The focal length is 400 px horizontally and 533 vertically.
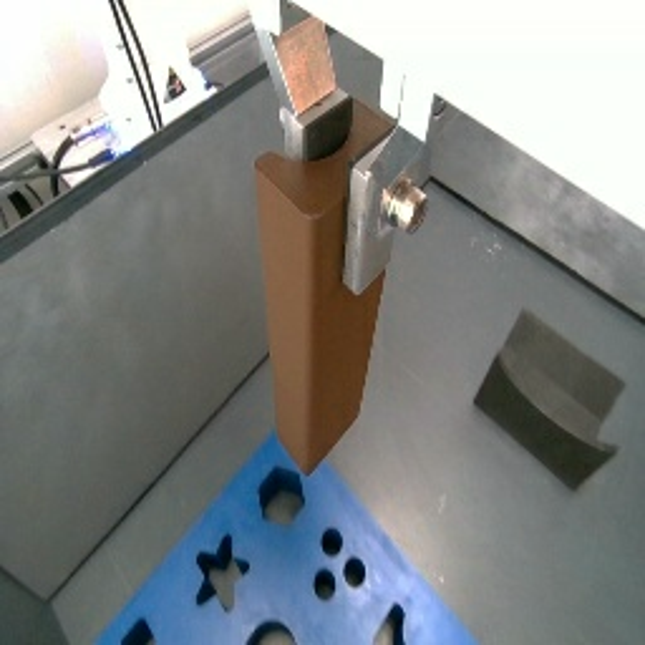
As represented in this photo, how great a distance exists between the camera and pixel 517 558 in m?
0.38

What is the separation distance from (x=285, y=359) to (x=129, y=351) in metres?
0.27

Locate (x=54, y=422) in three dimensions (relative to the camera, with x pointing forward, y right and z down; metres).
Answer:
(0.359, -0.240, 0.067)

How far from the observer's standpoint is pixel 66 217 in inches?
14.44

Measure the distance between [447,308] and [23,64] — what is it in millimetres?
771

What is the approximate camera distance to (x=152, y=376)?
1.335 ft

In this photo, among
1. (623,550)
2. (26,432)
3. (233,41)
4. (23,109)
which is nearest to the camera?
(26,432)

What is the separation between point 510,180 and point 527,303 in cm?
14.8

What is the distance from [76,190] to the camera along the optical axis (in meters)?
0.38

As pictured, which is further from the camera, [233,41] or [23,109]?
[233,41]

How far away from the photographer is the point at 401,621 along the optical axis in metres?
0.33

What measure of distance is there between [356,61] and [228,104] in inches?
8.03

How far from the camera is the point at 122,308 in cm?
39.0

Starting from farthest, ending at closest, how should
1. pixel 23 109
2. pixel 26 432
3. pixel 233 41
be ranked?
pixel 233 41 → pixel 23 109 → pixel 26 432

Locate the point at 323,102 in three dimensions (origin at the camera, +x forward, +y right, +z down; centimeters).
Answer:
(13.3, 0.3, -5.7)

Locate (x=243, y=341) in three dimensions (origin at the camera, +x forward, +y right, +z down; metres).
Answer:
(0.462, -0.084, 0.014)

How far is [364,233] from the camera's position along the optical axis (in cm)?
12.6

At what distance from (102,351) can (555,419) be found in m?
0.45

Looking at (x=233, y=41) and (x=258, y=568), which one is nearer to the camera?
(x=258, y=568)

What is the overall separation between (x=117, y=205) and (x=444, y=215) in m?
0.45

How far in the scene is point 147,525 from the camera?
39.5cm

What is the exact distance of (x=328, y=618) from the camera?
313 millimetres

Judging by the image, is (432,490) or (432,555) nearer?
(432,555)
